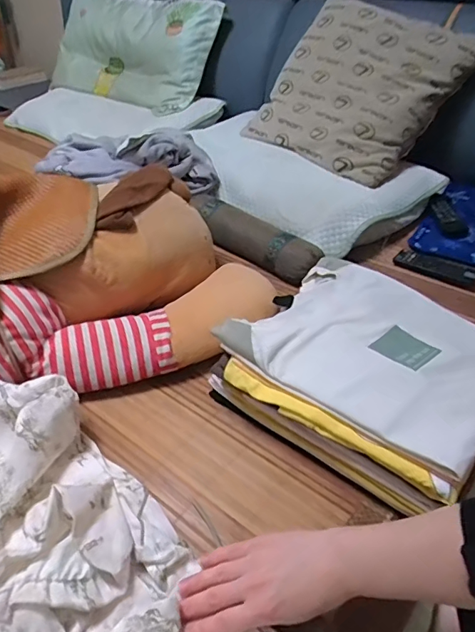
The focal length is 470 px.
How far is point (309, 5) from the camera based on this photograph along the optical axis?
4.793 ft

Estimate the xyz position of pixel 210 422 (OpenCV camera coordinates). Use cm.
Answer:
(-3.8, 14.4, 63.7)

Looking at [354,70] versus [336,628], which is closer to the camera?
[336,628]

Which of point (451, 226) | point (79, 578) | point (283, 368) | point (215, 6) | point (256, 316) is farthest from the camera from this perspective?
point (215, 6)

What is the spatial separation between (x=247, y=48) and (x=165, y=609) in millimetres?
1613

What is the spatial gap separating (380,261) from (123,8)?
1376 mm

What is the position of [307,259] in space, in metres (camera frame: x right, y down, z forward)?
(0.128, -0.104, 0.891)

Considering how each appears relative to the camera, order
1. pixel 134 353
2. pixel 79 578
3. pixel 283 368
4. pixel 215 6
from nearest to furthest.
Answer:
1. pixel 79 578
2. pixel 283 368
3. pixel 134 353
4. pixel 215 6

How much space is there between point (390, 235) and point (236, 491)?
691 millimetres

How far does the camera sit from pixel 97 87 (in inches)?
67.21

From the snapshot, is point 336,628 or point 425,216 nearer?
point 336,628

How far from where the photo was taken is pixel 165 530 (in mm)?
487

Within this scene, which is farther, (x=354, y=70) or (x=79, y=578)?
(x=354, y=70)

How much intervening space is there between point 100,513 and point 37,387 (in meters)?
0.191

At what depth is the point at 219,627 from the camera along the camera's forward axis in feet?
1.351

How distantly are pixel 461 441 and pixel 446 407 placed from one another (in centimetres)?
3.8

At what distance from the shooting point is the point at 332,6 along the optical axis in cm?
132.0

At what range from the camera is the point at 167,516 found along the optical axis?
0.510 metres

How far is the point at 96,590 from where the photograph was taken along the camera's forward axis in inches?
17.12

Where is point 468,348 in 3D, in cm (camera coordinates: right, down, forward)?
(28.1, 4.0, 59.4)

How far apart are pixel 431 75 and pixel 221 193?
0.528m

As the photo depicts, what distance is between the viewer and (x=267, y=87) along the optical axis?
59.67 inches

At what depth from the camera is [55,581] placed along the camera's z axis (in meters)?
0.419
